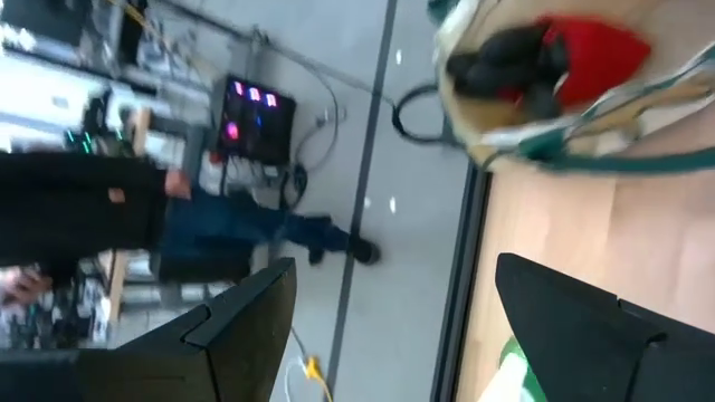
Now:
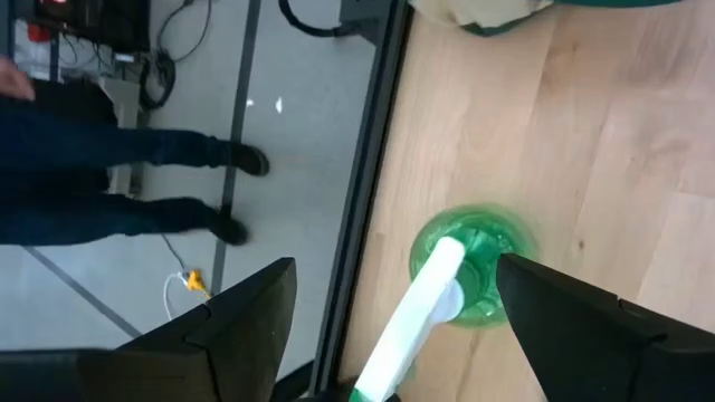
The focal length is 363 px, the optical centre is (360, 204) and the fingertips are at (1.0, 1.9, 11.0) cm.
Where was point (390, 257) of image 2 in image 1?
[486, 365]
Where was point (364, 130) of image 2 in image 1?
[460, 239]
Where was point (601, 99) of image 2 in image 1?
[673, 228]
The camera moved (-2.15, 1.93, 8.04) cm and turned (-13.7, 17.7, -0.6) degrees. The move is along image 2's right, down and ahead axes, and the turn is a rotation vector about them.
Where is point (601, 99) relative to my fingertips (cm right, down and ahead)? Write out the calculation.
Same point in image 1: (673, 228)
Lens distortion: small
With the camera's turn undone = (673, 228) rotated by (13.7, -17.7, 0.6) degrees = (517, 146)
Parallax in x = 517 - 601 = -84 px
Pixels from centre = 517 - 360 = 157 px
Depth = (focal length · move right - pixels from centre · move ahead) / parallax = (363 · (-2.15) - 157 · 8.04) / (-84) = (-780.45 - 1262.28) / (-84) = -2042.73 / (-84) = 24.3 cm
Right of the camera ≈ 16.4 cm
Down from the camera ≈ -7.1 cm
Offset = (right, down, depth) - fingertips = (16.4, -7.1, 24.3) - (1.0, 1.9, 11.0) = (15.4, -9.0, 13.3) cm
Between the fingers? no
